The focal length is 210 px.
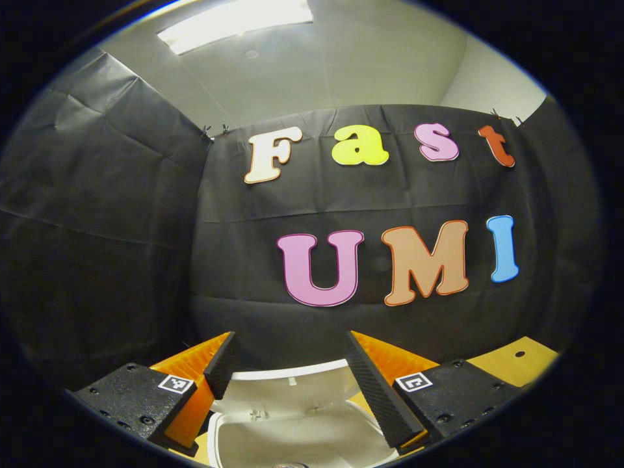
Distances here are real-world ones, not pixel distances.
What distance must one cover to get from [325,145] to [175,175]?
2.091ft

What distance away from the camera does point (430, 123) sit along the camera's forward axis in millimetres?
682

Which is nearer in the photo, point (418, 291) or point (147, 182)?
point (147, 182)

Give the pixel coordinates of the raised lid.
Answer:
(289,387)

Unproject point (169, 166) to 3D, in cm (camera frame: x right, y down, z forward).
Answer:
(-54.7, -30.8, 62.4)

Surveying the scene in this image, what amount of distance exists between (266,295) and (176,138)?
0.830 meters

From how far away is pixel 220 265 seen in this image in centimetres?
78.1

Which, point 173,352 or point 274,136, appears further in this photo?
point 274,136

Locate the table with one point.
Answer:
(520, 361)

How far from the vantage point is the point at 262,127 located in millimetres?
882

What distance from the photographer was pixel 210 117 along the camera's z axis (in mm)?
1705

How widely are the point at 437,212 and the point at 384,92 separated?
1.612 meters

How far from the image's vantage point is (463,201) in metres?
0.613

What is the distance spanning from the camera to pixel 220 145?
908 millimetres

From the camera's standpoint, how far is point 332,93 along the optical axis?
5.093 feet

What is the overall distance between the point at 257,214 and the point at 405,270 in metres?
0.612

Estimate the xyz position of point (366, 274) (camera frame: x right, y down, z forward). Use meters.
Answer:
(0.194, 0.160, 0.690)

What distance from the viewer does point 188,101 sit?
4.590 feet

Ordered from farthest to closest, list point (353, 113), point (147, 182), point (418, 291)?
point (353, 113)
point (418, 291)
point (147, 182)
